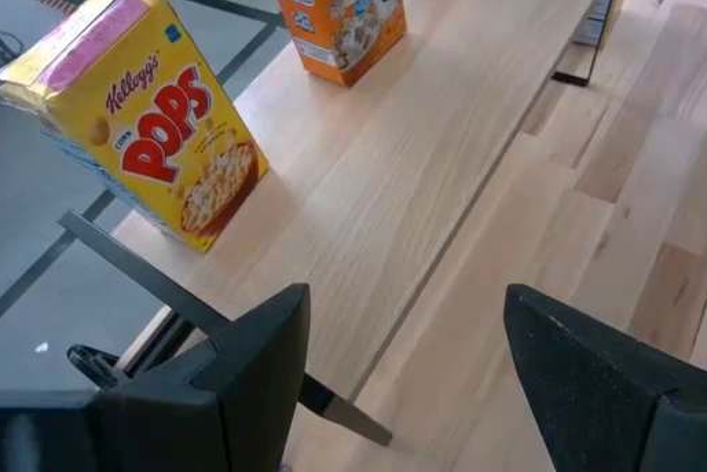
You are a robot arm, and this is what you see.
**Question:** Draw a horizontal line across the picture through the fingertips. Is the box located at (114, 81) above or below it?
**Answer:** Above

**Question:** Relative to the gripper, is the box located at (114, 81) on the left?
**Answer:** Yes

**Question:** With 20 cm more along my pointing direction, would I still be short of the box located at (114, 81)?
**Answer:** No

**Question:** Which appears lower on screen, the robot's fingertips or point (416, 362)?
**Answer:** Point (416, 362)

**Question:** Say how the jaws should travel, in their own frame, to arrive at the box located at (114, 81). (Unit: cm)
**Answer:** left by 12.1; up by 5.0; forward by 10.2

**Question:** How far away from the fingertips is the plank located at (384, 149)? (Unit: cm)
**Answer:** 18.7

